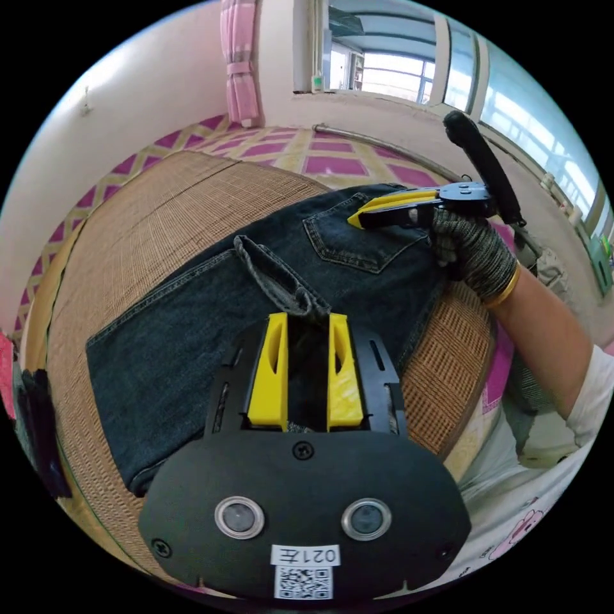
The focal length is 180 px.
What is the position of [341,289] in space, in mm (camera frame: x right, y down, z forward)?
(39, -30, 221)

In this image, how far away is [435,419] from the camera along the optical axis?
165 mm

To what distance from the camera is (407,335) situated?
0.20 meters

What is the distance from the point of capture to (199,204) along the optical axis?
36.0 centimetres

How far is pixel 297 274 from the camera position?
0.759 feet

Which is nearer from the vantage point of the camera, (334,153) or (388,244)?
(388,244)

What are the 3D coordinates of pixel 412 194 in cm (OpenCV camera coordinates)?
(15.6, -18.2, 21.5)

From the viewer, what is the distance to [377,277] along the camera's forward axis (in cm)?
22.9

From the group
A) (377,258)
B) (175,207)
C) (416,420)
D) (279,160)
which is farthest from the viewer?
(279,160)

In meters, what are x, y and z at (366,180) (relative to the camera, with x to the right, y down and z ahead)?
(0.161, -0.380, 0.422)

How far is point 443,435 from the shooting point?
0.507ft

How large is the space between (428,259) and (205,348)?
0.34 meters

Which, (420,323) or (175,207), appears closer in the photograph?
(420,323)

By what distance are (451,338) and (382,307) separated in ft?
0.39

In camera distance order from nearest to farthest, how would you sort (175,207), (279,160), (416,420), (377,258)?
(416,420)
(377,258)
(175,207)
(279,160)

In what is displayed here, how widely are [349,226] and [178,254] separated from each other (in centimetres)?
31.9

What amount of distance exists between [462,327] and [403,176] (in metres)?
0.57

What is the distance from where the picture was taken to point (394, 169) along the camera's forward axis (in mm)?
502

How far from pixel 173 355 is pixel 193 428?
0.290 ft

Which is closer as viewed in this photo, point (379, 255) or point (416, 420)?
point (416, 420)

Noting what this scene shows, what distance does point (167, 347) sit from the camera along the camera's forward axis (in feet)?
0.59

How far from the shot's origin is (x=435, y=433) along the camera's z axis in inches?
6.17

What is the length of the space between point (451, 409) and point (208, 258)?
396 millimetres
